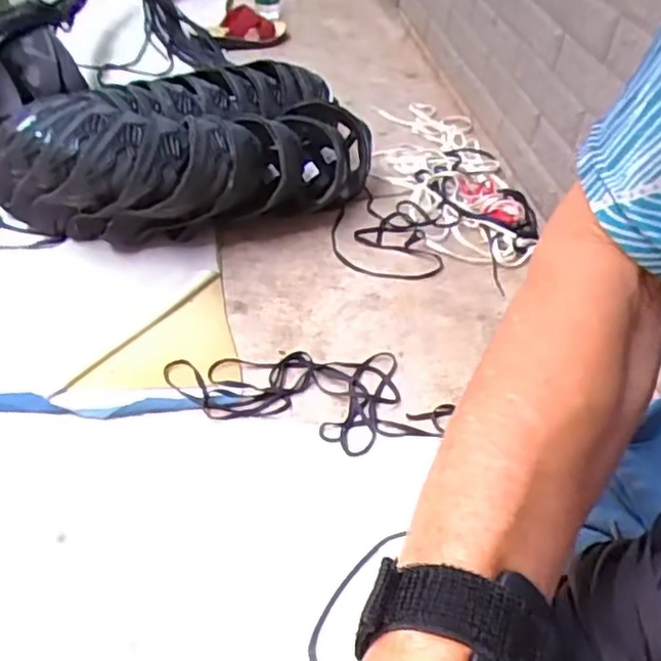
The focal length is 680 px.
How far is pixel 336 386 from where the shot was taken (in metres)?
0.88

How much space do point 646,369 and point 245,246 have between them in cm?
89.9

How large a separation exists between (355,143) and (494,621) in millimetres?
1102

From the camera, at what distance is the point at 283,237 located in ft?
3.72

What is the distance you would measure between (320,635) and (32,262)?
0.75 m

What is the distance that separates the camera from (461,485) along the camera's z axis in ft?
0.72

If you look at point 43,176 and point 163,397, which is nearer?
point 163,397

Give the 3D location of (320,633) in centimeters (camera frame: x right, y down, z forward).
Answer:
(-0.9, 28.4, 63.6)

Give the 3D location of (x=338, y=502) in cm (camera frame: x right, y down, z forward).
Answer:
(0.8, 19.1, 75.6)

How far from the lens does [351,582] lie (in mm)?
669

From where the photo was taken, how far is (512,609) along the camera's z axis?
18.9 cm

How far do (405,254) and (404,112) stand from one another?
55.9cm

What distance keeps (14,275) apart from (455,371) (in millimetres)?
696

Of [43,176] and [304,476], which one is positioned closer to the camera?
[304,476]

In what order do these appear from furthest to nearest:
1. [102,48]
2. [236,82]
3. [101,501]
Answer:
[102,48] > [236,82] > [101,501]

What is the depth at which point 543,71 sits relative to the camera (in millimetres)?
1169

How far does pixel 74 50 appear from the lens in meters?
1.58

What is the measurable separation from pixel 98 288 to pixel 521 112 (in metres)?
0.81

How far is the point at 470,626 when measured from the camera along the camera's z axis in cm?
18.3

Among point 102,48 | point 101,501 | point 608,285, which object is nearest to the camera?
point 608,285

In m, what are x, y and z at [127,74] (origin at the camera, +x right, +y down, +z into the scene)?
(-0.465, -0.587, 1.570)

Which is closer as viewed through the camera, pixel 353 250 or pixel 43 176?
pixel 43 176

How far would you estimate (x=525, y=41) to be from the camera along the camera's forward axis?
1.24 meters
